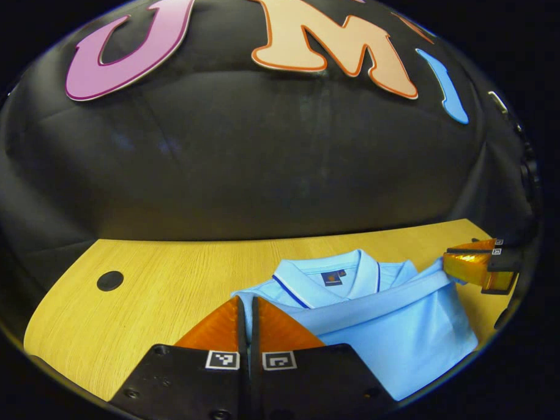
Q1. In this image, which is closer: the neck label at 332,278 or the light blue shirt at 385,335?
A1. light blue shirt

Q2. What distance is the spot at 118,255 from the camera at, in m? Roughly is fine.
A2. 0.27

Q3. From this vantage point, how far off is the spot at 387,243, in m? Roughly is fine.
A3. 0.35

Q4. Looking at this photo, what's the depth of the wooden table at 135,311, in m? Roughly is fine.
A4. 0.17

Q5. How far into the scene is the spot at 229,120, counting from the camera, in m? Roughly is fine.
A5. 0.24

